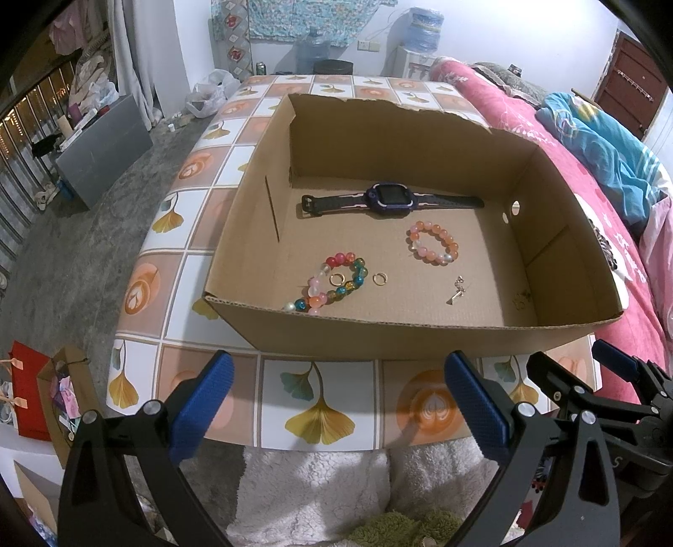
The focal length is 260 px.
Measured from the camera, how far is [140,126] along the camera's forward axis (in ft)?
3.159

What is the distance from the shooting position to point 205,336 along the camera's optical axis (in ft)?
0.681

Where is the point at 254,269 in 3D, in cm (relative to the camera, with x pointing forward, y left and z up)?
(17.8, 5.9, 1.0)

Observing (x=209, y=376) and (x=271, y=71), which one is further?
(x=271, y=71)

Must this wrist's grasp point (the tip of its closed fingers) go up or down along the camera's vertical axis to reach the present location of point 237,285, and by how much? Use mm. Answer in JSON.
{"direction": "up", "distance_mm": 34}

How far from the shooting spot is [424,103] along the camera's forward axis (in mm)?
456

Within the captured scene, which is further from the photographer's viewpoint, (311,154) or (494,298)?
(311,154)

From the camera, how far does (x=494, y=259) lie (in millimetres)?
264

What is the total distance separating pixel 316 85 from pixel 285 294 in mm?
532

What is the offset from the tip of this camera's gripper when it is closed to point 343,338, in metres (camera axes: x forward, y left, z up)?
(0.007, -0.004, 0.005)

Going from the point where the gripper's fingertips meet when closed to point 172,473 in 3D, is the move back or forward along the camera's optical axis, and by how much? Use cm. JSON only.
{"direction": "back", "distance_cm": 9.0}

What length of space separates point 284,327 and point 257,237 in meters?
0.083

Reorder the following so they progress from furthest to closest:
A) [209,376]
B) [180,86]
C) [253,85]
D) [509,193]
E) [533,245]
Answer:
[180,86] → [253,85] → [509,193] → [533,245] → [209,376]

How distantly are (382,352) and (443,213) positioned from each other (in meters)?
0.200

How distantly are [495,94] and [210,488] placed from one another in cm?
136.4

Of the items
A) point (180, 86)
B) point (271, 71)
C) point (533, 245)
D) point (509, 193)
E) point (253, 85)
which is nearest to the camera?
point (533, 245)

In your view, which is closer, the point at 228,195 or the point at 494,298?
the point at 494,298

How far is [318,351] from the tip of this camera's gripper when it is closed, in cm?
5.1

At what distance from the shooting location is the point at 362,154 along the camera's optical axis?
0.901 feet

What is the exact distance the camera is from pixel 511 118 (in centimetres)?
42.4

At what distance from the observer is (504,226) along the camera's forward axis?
289 mm

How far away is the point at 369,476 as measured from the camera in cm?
18.3

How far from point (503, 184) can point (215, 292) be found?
35.4 cm

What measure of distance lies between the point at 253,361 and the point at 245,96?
1.795ft

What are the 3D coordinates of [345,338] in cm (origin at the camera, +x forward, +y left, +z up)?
(13.8, -0.5, -2.9)

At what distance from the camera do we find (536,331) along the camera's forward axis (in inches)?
4.57

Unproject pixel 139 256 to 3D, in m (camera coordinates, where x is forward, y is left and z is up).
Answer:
(0.244, 0.237, 0.033)
